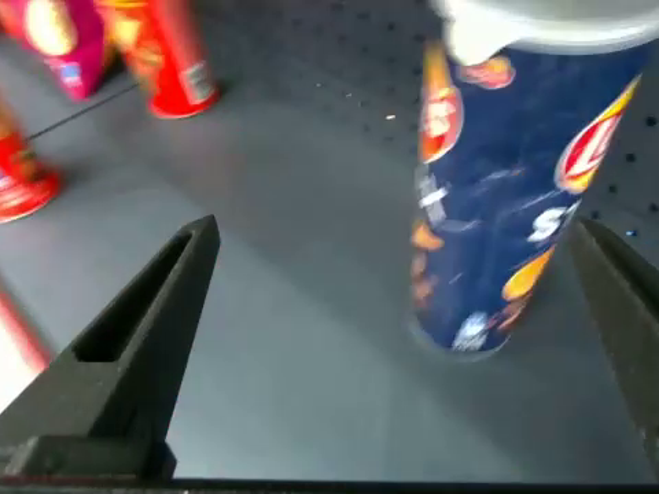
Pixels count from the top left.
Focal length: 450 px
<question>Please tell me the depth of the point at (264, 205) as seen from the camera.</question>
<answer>365mm</answer>
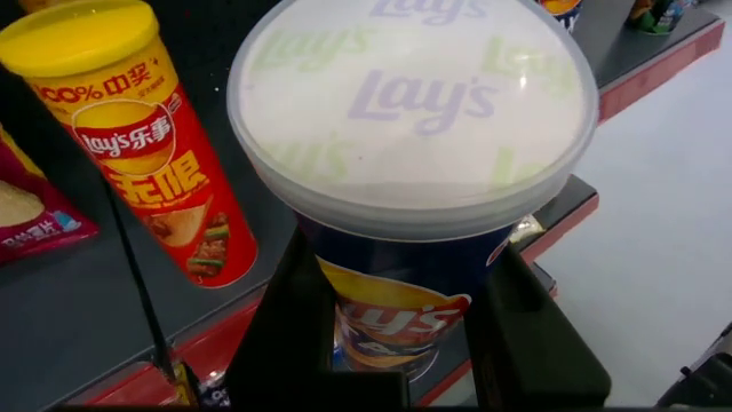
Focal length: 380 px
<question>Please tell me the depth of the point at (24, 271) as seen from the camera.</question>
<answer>345mm</answer>
